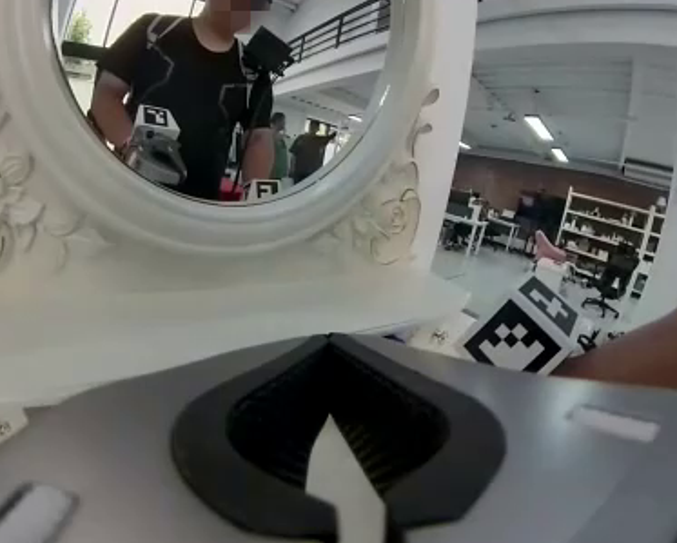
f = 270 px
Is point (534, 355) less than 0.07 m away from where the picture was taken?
no
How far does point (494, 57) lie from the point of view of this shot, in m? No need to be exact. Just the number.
1.98
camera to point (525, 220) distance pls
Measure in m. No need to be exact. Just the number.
4.88
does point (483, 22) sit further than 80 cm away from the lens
yes
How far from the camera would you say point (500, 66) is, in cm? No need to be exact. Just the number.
224
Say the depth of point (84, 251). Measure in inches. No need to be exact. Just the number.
8
